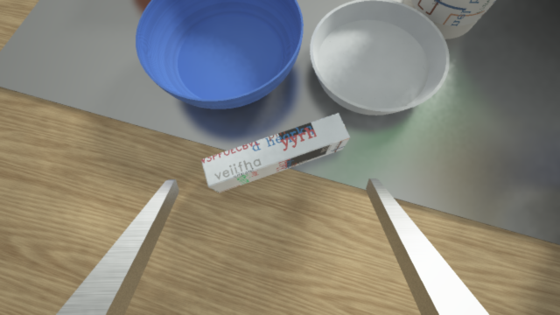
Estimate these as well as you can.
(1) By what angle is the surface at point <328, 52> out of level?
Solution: 0°
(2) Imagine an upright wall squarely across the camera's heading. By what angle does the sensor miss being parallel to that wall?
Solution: 73°
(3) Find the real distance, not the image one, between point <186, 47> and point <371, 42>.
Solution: 17.0 cm
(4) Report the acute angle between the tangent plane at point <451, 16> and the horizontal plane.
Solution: 90°
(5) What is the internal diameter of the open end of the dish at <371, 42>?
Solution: 10.7 cm
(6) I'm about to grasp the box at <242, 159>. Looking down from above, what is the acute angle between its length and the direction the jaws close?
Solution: 19°
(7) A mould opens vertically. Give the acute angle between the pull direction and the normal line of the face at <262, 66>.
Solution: 0°
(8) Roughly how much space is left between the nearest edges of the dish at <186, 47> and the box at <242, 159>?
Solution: 3.1 cm
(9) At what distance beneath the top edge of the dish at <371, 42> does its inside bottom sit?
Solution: 1.5 cm
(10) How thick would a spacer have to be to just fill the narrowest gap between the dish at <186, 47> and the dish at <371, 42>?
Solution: 1.0 cm
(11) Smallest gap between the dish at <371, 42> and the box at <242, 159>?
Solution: 1.5 cm
